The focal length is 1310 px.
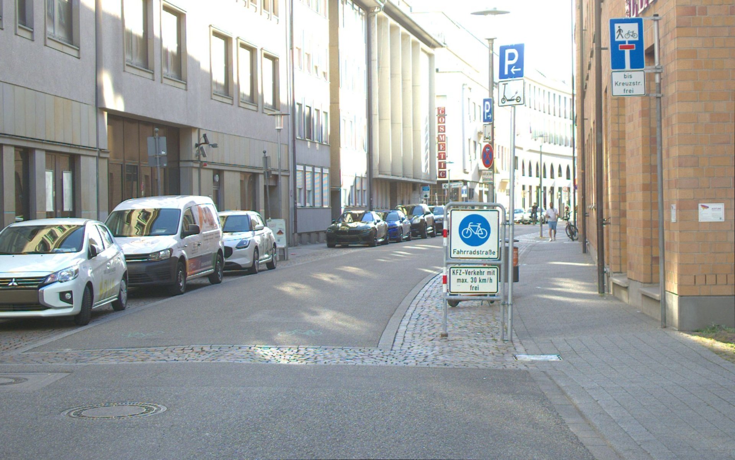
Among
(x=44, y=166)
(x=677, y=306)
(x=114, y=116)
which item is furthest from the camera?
(x=114, y=116)

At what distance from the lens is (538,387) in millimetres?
11561

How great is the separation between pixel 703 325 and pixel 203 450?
8.75 m

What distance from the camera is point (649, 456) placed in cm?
818

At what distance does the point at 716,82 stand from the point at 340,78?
42.3 metres

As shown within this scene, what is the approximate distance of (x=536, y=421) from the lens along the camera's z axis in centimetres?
957

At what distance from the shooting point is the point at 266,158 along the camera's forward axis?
4527cm

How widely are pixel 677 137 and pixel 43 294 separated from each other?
8401mm

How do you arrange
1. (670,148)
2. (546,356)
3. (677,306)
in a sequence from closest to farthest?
(546,356)
(677,306)
(670,148)

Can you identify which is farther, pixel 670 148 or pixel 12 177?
pixel 12 177

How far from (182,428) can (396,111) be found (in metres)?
62.1

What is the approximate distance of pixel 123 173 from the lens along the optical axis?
108 feet

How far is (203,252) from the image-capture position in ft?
80.3

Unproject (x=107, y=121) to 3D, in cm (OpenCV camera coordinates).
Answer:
(-603, -242, 3072)

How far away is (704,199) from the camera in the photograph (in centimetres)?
1537

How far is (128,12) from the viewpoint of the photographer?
31885mm

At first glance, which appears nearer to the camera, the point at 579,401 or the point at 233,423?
the point at 233,423

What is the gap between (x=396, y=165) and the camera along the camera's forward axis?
70531 mm

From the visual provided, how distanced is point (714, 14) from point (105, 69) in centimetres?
1825

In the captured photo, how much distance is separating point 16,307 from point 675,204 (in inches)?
345

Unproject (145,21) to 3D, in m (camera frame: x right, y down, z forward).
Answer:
(-5.60, -5.15, 33.45)

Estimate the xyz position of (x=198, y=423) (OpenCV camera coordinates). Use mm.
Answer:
(-1180, 1388, 9290)
